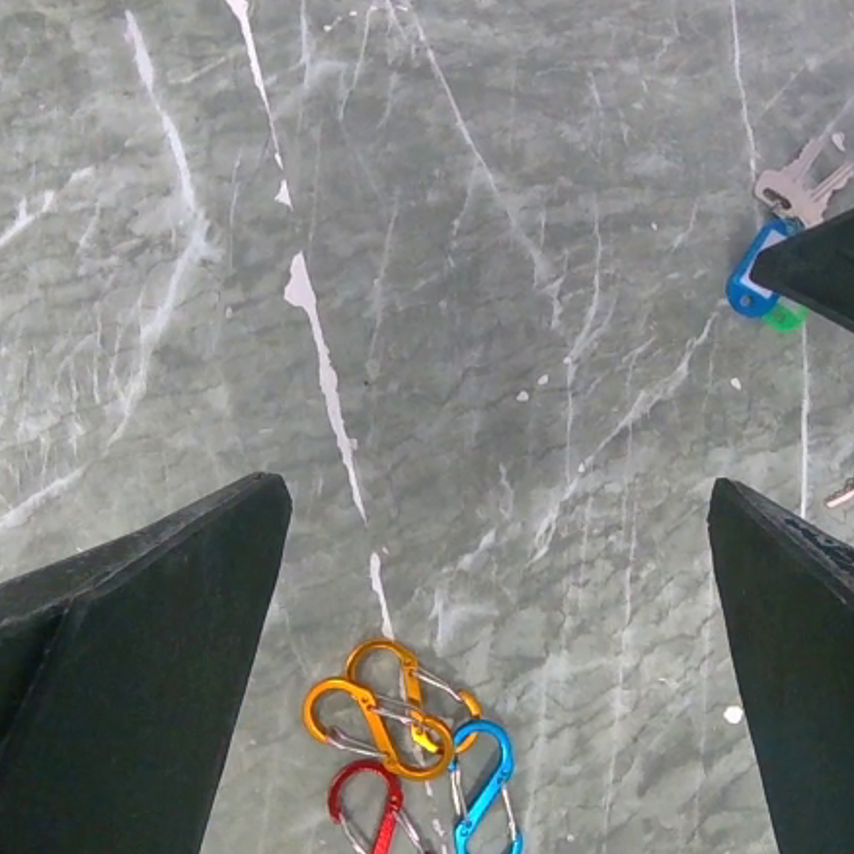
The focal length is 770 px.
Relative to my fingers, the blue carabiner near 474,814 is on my left.
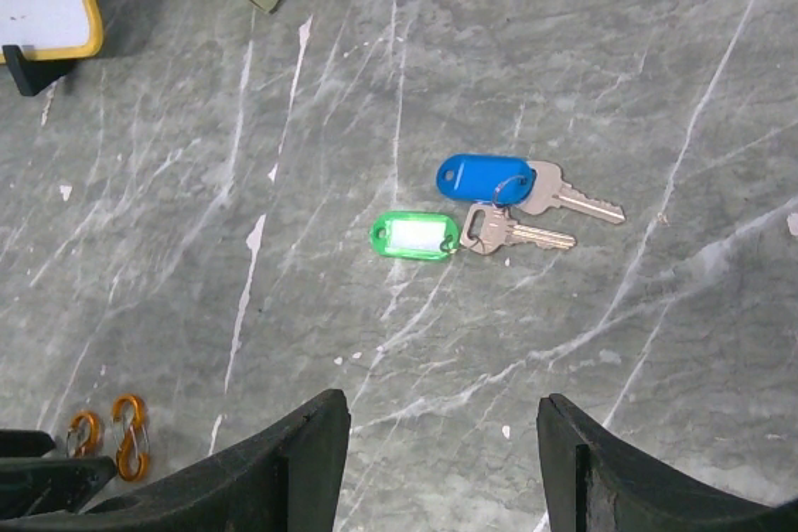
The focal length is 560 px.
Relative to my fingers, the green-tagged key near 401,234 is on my left.
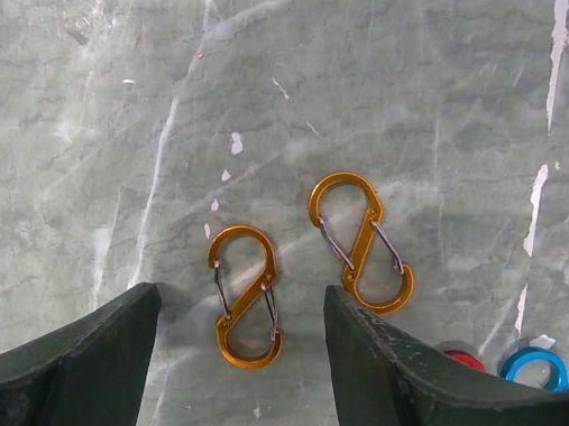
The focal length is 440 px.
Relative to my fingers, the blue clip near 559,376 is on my right.
